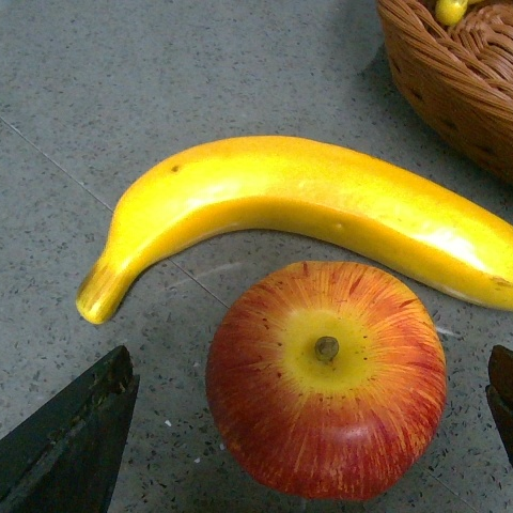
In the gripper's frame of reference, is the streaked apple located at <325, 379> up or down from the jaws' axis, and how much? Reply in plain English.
0.7 centimeters down in the wrist view.
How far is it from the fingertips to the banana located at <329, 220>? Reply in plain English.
8.6 centimeters away.
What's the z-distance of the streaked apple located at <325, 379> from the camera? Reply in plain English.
Roughly 10.3 centimeters.
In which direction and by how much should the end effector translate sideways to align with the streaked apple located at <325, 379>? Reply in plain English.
My estimate is 0.6 centimeters right.
